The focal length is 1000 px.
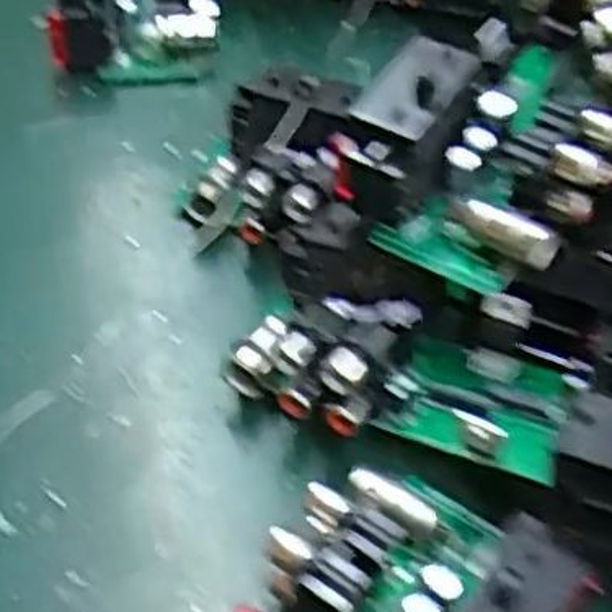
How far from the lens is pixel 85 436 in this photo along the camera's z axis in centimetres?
25.8

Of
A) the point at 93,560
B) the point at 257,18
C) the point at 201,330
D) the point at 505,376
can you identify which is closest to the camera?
the point at 93,560

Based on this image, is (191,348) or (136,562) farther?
(191,348)

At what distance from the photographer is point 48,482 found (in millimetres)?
249

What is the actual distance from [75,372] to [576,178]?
0.139m

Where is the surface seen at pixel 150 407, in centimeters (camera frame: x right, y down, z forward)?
(-4.1, 2.7, 26.5)

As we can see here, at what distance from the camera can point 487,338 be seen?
266 millimetres

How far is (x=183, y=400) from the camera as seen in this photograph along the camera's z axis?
270mm

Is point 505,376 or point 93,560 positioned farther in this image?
point 505,376

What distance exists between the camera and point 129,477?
0.837 ft

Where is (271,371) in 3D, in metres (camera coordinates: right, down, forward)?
(-0.009, 0.017, 0.260)

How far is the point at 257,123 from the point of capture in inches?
12.62

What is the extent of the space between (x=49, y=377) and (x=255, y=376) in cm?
5.5

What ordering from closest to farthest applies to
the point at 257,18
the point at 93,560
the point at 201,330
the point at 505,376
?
1. the point at 93,560
2. the point at 505,376
3. the point at 201,330
4. the point at 257,18

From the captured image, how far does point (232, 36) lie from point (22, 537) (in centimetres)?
21.7

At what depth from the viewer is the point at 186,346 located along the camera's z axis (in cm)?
28.4

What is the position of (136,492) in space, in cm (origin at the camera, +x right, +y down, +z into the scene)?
(-4.3, 4.7, 25.3)

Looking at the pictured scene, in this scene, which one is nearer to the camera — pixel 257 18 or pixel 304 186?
pixel 304 186

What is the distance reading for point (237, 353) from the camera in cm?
26.1

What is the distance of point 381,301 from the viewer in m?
0.265

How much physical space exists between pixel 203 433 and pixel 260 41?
7.27 inches

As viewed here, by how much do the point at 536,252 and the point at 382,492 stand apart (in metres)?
0.069

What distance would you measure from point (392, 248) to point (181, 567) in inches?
3.73
